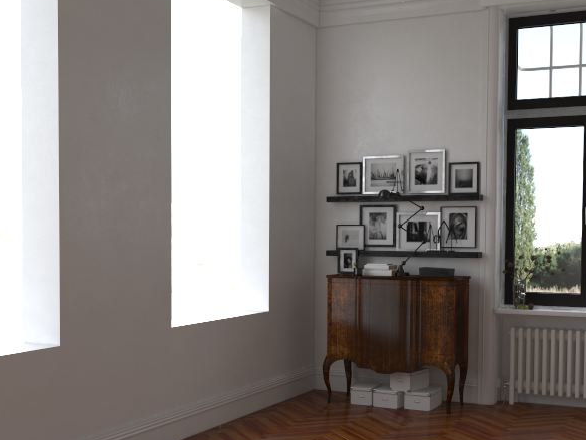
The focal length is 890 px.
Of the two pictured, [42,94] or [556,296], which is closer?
[42,94]

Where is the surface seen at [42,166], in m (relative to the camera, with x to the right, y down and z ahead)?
(-1.56, -0.33, 5.55)

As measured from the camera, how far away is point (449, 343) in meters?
7.79

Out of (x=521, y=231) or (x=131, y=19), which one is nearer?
(x=131, y=19)

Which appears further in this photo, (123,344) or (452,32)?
(452,32)

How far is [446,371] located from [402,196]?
1.69m

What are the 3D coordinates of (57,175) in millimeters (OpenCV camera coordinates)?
(-1457, -271, 5499)

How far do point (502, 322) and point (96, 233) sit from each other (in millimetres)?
4421

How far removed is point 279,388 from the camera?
8279mm

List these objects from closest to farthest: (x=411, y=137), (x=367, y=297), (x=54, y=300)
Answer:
1. (x=54, y=300)
2. (x=367, y=297)
3. (x=411, y=137)

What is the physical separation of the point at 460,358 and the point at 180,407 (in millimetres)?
2705

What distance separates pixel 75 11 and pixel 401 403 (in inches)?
178

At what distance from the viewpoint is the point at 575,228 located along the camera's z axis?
8.24m

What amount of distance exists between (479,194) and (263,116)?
209 centimetres

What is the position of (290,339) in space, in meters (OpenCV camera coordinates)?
(-0.02, 1.15, 8.54)

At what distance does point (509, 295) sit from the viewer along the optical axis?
845 centimetres

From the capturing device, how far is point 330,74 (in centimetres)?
900

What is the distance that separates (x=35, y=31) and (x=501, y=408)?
5182 mm

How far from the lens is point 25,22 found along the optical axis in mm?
5620

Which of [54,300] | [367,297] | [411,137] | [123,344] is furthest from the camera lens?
[411,137]

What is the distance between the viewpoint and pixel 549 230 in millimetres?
8336

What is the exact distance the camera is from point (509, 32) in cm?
852

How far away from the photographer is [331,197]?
8786 mm
